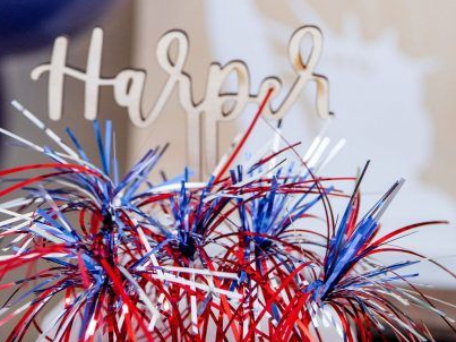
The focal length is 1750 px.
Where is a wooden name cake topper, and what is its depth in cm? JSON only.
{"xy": [180, 86], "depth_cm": 75.5}
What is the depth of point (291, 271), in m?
0.70
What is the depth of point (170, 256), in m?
0.71
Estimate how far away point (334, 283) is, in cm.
71.3
